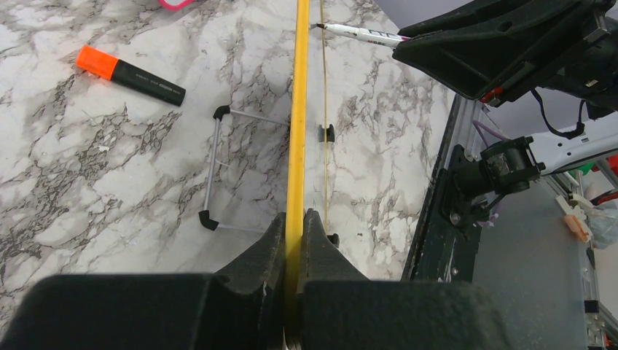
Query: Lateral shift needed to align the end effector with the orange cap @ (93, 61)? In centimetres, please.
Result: 21.6 centimetres to the left
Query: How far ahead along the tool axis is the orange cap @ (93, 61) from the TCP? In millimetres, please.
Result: ~219 millimetres
